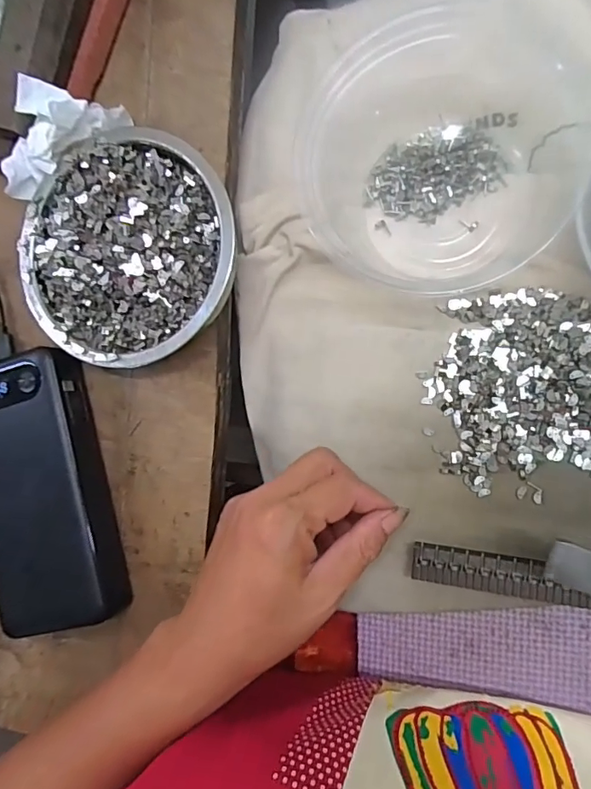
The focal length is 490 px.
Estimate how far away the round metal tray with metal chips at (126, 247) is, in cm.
26.7
